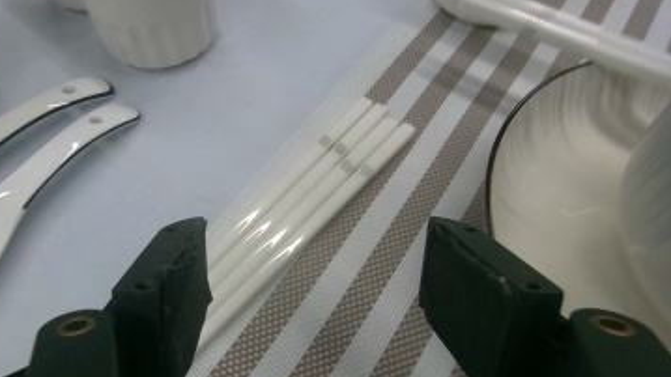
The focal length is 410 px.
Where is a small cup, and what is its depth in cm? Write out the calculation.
Position in the image: (156, 25)
Edges: (98, 30), (215, 30)
Size in the image = 215 - 98 = 117 px
Actual size ≈ 5.7 cm
Depth = focal length * actual size / size in the image = 410 * 5.7 / 117 = 20.0 cm
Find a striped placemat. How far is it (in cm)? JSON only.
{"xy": [329, 366], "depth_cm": 14.1}
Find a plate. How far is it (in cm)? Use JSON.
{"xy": [571, 133], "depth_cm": 17.2}
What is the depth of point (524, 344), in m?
0.069
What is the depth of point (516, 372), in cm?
7.1
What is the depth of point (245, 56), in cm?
21.6
